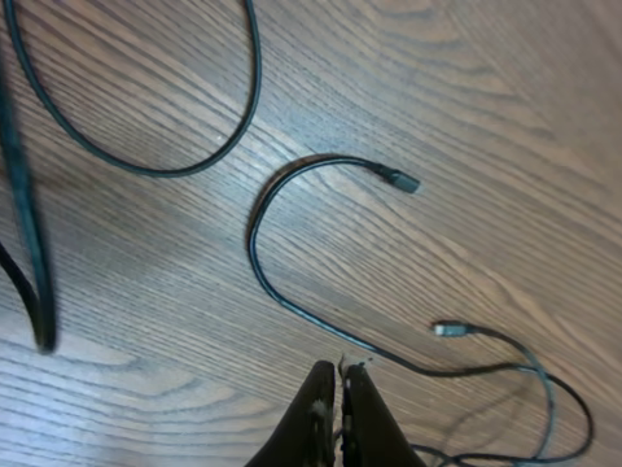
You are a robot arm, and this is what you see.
> Along the viewing direction, how far away is the point at (324, 132)? Answer in a sentence.
The depth is 26.5 centimeters.
> The point at (324, 132) to the point at (143, 406), how far? Answer in a sentence.
I'd say 20.5 centimeters.
> How much farther from the viewer is the point at (555, 94) than the point at (182, 65)? Tell me briefly.
8.1 centimeters farther.
> Is the point at (530, 110) nearer to the camera than the point at (143, 406), or the other way round? Answer in a sentence.
The closer one is the point at (143, 406).
> Let me know the depth of the point at (121, 60). Tell me briefly.
Approximately 22.4 centimeters.
> i need the depth for the point at (195, 140)
Answer in a sentence.
It's roughly 24.4 centimeters from the lens.
